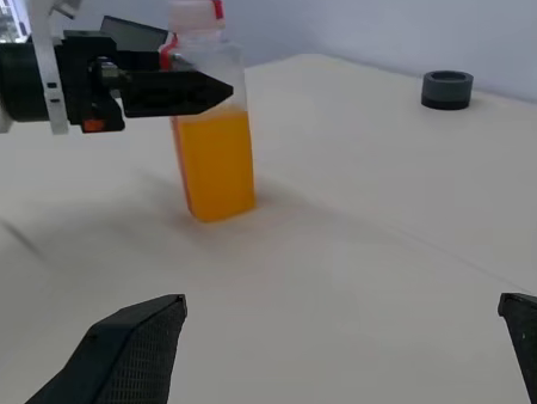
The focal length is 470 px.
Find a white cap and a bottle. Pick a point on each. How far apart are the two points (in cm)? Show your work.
White cap: at (202, 13), depth ≈ 29.8 cm
Bottle: at (213, 139), depth ≈ 34.2 cm
Difference in the image plane ≈ 6.9 cm
Depth difference = 34.2 − 29.8 = 4.4 cm
Total distance = √(difference in the image plane² + depth difference²) = √(6.9² + 4.4²) = 8.2 cm
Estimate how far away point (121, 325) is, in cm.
7.7
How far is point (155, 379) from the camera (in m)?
0.083
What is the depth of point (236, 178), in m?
0.371
